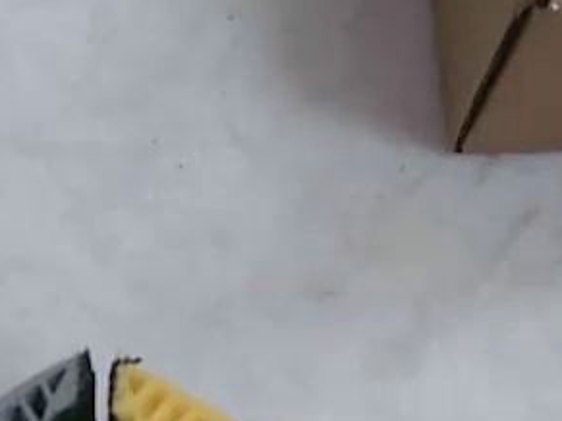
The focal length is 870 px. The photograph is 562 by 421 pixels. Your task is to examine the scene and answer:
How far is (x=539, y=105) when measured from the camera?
0.162 meters

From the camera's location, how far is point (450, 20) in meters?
0.177

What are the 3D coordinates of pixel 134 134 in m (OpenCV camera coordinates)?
(-0.031, -0.016, 0.182)

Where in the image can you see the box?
[535,76]

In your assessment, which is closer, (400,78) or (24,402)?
(24,402)

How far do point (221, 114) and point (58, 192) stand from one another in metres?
0.038

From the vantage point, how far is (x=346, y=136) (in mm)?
183

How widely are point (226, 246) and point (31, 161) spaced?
4.6 centimetres

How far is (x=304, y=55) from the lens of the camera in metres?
0.190

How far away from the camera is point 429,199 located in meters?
0.178

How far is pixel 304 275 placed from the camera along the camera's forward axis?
0.171m

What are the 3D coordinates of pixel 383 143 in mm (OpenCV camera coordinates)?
(20, -13, 182)

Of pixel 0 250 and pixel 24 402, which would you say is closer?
pixel 24 402

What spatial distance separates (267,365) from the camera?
164 millimetres

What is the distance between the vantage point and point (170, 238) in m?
0.173

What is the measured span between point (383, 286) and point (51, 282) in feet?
0.212
